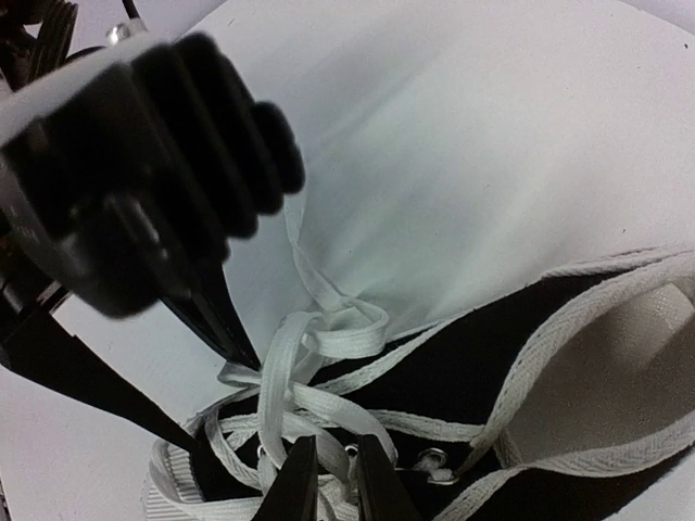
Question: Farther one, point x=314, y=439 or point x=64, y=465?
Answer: point x=64, y=465

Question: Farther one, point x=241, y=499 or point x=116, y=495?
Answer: point x=116, y=495

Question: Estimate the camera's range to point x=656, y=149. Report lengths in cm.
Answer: about 14.6 cm

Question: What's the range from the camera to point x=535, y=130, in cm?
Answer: about 17.7 cm

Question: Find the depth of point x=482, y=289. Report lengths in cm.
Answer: about 15.5 cm

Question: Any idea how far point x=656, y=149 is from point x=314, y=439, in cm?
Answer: about 21.6 cm

